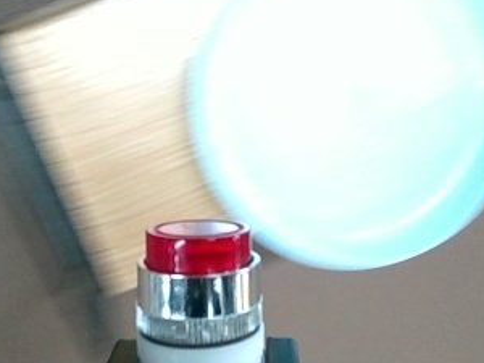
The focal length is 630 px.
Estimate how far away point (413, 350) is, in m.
0.554
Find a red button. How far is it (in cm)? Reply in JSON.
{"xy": [210, 246], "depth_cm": 12.4}
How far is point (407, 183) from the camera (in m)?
0.362
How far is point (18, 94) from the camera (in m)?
0.321
